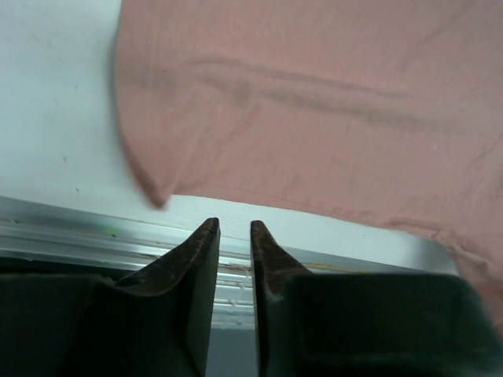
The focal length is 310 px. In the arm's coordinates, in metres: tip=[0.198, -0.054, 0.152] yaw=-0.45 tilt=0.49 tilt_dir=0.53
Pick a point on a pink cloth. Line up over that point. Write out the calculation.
Pink cloth: at (351, 110)
Going straight down, the gripper lands at: (194, 139)
Error right in the picture: about 0.150 m
Error up in the picture: about 0.016 m
Picture right, in the arm's axes = (cos(yaw), sin(yaw)) = (cos(-0.45), sin(-0.45)) = (0.900, -0.435)
Picture up, in the arm's axes = (-sin(yaw), cos(yaw)) = (0.435, 0.900)
Move = error right * picture right + error up * picture up = 0.150 * (0.900, -0.435) + 0.016 * (0.435, 0.900) = (0.142, -0.051) m
Goal = tip + move = (0.198, -0.054) + (0.142, -0.051) = (0.340, -0.105) m
Distance to move = sqrt(0.142^2 + (-0.051)^2) = 0.151 m
Lined up already (within 0.02 m)? 0.151 >= 0.02, so no
